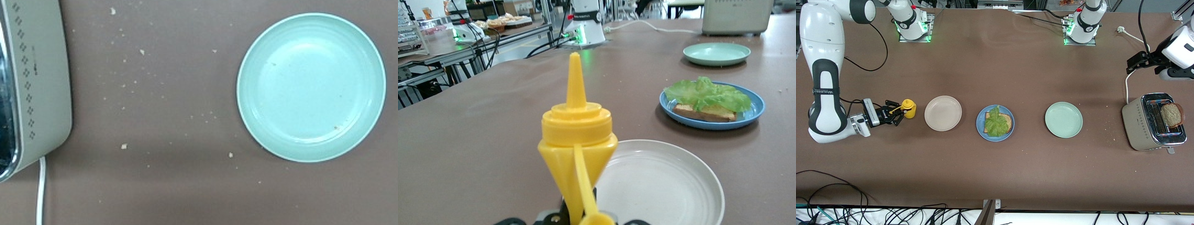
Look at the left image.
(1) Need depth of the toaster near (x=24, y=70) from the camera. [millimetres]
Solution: 434 mm.
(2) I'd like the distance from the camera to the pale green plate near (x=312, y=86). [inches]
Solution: 22.9 in.
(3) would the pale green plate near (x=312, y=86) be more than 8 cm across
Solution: Yes.
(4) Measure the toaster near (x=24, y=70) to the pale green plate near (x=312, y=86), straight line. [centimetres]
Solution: 36.0 cm.
